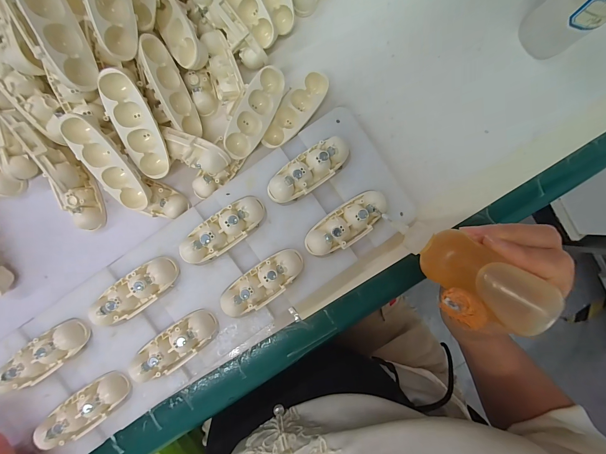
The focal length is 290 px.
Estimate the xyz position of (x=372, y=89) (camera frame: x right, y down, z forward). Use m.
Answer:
(0.055, -0.109, 0.226)

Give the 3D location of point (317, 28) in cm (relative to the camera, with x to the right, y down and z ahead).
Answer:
(1.1, -15.3, 22.0)

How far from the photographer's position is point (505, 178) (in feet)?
0.751

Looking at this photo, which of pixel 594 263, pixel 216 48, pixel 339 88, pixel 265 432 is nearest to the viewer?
pixel 216 48

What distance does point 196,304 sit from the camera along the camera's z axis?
202 mm

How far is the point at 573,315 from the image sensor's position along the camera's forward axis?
114.3 centimetres

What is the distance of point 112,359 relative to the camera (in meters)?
0.202

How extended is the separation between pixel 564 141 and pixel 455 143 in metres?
0.091

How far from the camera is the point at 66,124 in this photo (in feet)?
0.541

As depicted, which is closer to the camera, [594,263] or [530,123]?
[530,123]

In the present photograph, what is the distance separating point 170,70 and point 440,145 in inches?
8.09

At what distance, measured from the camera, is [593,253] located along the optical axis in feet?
3.114

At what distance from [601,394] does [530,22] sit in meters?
1.782

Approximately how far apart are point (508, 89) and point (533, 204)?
94 mm

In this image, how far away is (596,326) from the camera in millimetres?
1112

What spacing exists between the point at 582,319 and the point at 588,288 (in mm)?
136

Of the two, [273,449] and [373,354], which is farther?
[373,354]

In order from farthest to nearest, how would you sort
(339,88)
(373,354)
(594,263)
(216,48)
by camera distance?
(594,263) → (373,354) → (339,88) → (216,48)

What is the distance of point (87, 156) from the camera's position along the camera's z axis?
0.176 m

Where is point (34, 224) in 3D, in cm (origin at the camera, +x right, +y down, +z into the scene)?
(-20.3, -0.2, 21.6)

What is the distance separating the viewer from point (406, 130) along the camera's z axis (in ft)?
0.747

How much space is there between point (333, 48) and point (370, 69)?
33 millimetres
